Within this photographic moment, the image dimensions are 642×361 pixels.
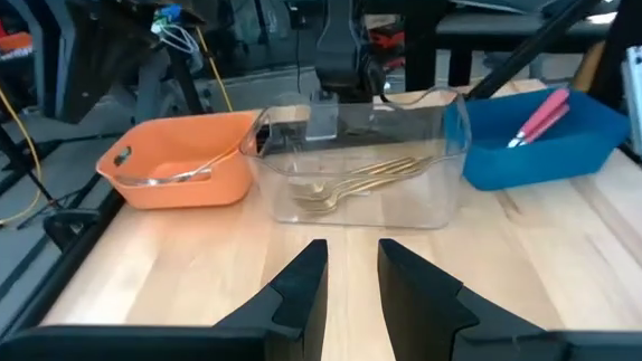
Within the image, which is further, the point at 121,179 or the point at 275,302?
the point at 121,179

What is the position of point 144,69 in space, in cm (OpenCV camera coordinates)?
(-116.3, -73.0, 238.5)

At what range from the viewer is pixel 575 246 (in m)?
0.373

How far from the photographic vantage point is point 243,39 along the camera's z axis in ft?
11.470

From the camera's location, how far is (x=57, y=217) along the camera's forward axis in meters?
0.484

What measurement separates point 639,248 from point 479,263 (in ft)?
0.516

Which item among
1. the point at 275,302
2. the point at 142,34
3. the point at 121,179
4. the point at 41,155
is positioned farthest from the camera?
the point at 41,155

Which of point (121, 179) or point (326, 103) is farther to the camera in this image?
point (326, 103)

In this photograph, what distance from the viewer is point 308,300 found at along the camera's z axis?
0.220 ft

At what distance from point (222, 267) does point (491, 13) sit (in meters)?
0.790

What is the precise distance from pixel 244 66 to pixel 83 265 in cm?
313.7

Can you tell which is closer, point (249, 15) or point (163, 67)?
point (163, 67)

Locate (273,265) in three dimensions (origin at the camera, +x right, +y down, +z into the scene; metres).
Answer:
(-0.054, 0.096, 0.407)

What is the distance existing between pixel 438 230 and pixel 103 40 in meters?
0.363

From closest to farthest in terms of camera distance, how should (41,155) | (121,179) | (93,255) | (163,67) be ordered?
(93,255) < (121,179) < (163,67) < (41,155)

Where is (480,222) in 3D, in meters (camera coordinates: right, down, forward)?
(0.183, 0.049, 0.416)

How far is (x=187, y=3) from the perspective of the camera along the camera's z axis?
0.667 ft

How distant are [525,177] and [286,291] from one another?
45.5cm

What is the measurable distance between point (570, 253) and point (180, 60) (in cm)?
215.8

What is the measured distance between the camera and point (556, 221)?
403 mm

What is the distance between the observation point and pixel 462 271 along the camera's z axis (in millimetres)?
367

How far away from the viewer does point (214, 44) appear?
3406mm

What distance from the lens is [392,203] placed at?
1.348 ft
